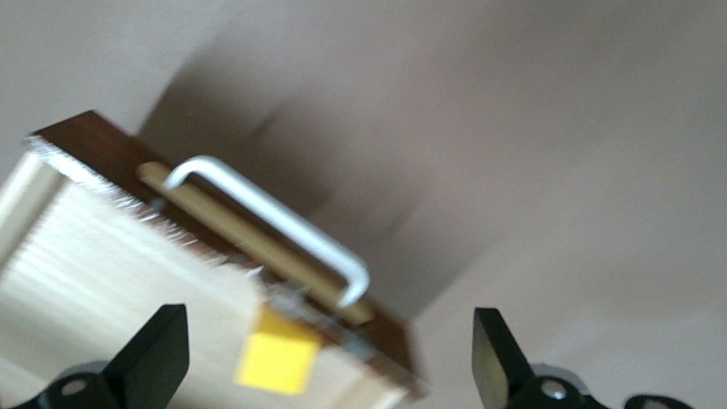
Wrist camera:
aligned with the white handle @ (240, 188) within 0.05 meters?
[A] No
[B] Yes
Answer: A
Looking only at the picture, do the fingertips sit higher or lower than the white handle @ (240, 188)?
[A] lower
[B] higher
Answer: A
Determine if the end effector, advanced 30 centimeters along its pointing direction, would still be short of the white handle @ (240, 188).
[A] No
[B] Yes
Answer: A
